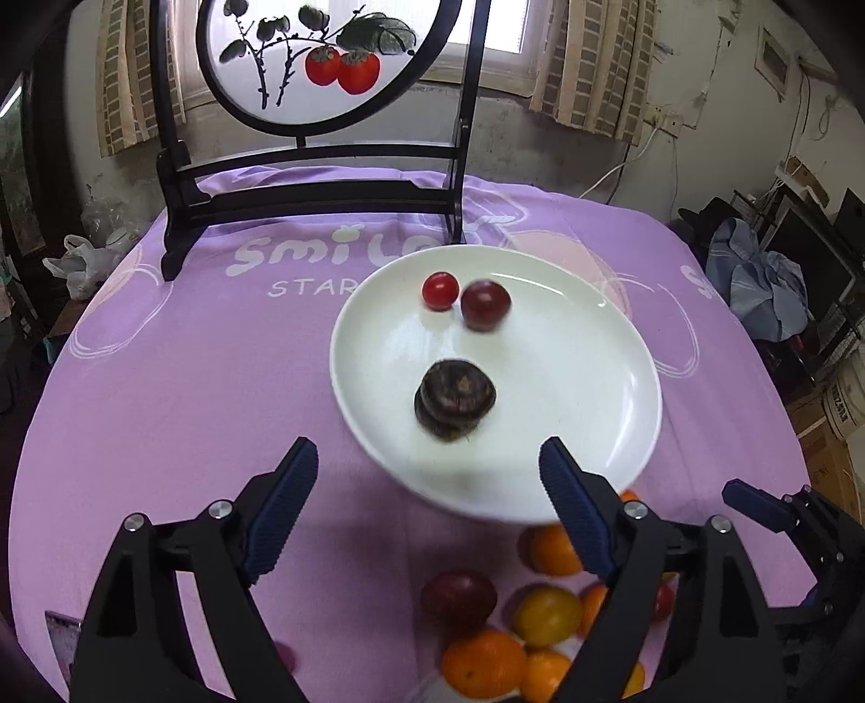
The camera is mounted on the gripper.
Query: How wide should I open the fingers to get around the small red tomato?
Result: 0.031 m.
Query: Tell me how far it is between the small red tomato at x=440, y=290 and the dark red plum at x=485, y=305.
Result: 0.040 m.
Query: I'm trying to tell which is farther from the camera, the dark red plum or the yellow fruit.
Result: The dark red plum.
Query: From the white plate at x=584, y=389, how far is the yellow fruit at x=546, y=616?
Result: 0.176 m.
